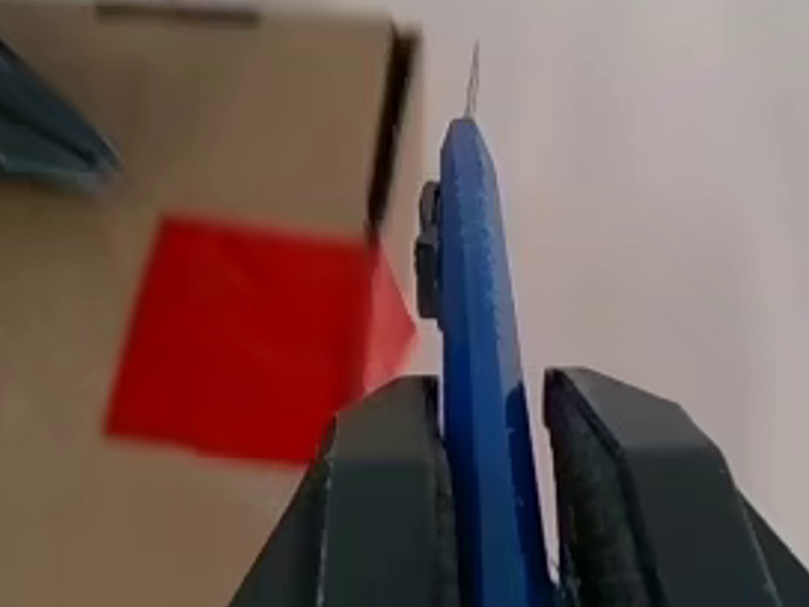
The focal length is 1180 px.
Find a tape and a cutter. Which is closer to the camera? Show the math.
Tape: at (248, 337), depth: about 20.9 cm
Cutter: at (489, 409), depth: about 8.5 cm
Depths: 8.5 < 20.9
Closer to the camera: cutter
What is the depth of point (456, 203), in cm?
11.4
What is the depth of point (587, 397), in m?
0.085
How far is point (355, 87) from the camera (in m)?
0.225
